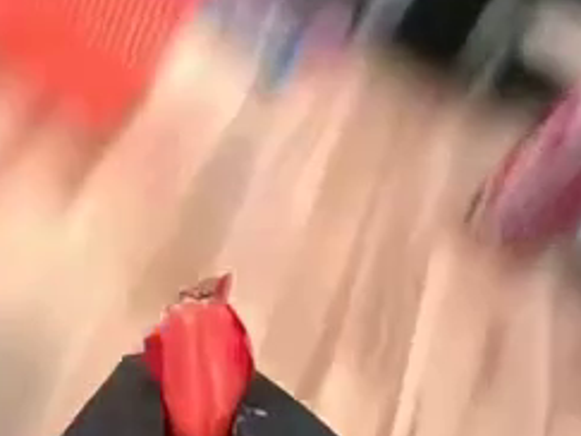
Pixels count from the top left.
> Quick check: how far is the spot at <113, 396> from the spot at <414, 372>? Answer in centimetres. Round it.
42 cm
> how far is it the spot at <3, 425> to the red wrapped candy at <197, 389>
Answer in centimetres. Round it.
31 cm
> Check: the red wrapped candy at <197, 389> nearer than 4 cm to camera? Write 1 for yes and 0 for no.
0
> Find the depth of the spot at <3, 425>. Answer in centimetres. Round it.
36 cm
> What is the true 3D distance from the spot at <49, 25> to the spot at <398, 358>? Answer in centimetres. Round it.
34 cm
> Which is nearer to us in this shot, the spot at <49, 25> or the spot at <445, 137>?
The spot at <49, 25>
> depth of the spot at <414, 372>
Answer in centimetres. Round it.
49 cm
